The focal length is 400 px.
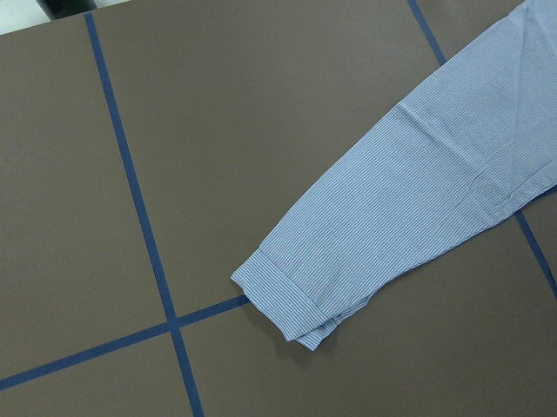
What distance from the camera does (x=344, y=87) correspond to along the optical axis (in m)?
0.492

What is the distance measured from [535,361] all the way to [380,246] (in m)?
0.199

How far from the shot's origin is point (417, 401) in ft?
1.338

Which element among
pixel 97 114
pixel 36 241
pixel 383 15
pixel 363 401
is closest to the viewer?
pixel 363 401

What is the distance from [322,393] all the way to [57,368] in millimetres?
266

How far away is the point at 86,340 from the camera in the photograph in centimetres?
41.0

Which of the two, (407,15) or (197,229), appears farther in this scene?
(407,15)

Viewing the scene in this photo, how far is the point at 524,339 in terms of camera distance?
427 mm

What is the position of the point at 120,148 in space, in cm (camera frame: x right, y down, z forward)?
(-18.1, -7.2, 46.2)

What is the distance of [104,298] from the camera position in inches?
16.58

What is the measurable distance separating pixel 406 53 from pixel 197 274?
0.370 m

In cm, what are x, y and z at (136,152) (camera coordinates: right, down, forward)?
(-16.3, -6.7, 46.2)

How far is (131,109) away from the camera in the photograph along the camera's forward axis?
47.4cm

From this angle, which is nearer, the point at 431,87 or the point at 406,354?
the point at 406,354

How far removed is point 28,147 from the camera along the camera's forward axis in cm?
45.9

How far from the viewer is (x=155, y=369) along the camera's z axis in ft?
1.332

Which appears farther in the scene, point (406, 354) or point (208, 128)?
point (208, 128)

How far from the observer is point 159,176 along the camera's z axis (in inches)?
17.94

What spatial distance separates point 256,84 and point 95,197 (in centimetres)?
22.7

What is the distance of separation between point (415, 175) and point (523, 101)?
174mm

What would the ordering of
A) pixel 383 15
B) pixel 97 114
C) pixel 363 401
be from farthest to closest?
pixel 383 15
pixel 97 114
pixel 363 401

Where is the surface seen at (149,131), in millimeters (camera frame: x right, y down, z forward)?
(-150, -92, 468)

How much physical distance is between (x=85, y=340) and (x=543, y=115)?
0.581 meters
